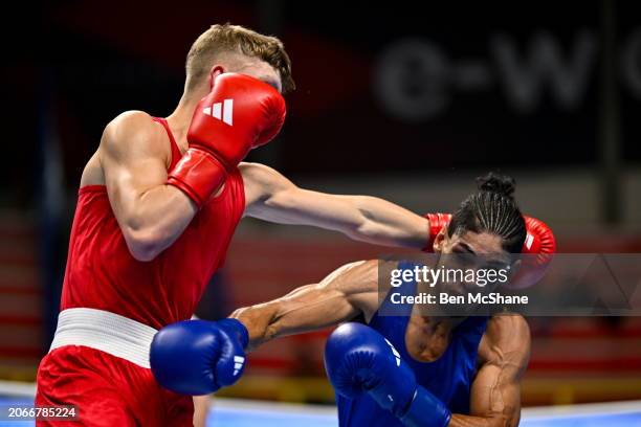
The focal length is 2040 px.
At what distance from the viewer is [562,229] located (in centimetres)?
1802

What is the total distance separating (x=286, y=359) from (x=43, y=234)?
6.83 ft

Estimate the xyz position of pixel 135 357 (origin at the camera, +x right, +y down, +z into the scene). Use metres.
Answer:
(-0.46, 0.36, 5.11)

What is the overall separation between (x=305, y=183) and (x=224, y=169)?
47.8 feet

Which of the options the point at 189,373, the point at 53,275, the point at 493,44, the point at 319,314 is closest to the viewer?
the point at 189,373

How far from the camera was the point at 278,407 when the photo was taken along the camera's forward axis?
1134cm

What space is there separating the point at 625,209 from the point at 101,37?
531 centimetres

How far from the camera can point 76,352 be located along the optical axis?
5062 millimetres

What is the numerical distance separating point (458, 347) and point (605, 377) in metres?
9.83

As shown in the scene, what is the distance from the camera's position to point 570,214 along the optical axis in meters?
19.3

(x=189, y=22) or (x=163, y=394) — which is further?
(x=189, y=22)

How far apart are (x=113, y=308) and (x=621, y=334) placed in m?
11.0

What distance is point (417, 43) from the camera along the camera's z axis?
18922mm

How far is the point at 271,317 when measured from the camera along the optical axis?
5707 millimetres

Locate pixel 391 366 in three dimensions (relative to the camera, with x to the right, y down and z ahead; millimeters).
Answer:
(181, 393, 5227)

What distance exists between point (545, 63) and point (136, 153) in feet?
44.9

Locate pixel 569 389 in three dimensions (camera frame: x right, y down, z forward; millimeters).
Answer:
(1780, 1263, 14586)

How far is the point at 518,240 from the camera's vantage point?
5.73 m

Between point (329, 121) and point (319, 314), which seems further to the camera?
point (329, 121)

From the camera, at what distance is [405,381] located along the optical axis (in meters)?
5.25

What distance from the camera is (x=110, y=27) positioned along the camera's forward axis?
64.6 feet

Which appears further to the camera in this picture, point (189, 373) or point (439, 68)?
point (439, 68)

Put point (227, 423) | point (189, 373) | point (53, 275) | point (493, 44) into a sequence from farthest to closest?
1. point (493, 44)
2. point (53, 275)
3. point (227, 423)
4. point (189, 373)
